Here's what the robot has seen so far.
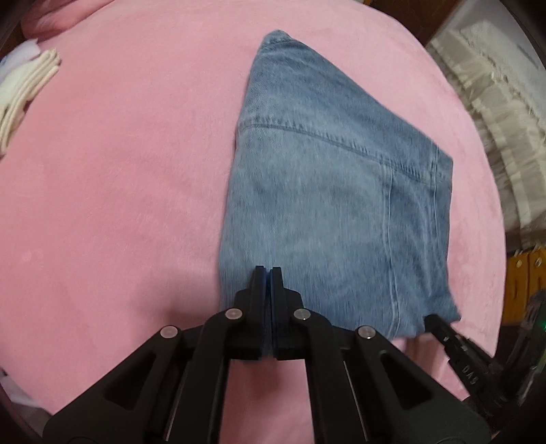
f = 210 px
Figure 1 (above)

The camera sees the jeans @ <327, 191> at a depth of 0.15 metres.
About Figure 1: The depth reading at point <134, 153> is 0.12 metres.
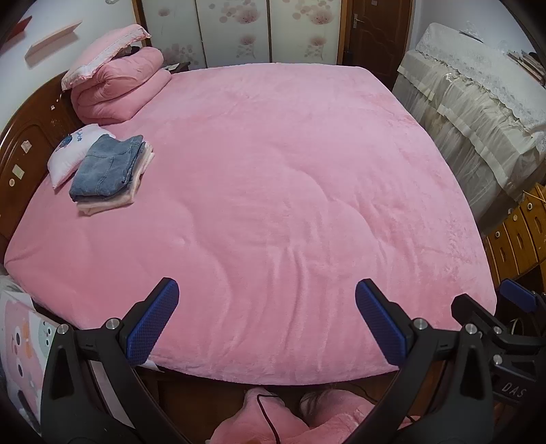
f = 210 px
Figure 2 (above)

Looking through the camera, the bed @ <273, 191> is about 0.59 metres away.
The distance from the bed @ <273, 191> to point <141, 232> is 0.41 metres.
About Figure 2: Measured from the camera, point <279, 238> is 0.52 metres away.
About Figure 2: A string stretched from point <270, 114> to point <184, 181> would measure 0.44 metres.
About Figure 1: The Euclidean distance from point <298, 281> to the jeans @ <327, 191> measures 0.07 metres.
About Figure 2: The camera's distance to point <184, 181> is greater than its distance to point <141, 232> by 0.09 metres.
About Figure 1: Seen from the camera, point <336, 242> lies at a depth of 0.14 metres.
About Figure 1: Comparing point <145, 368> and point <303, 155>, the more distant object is point <303, 155>.
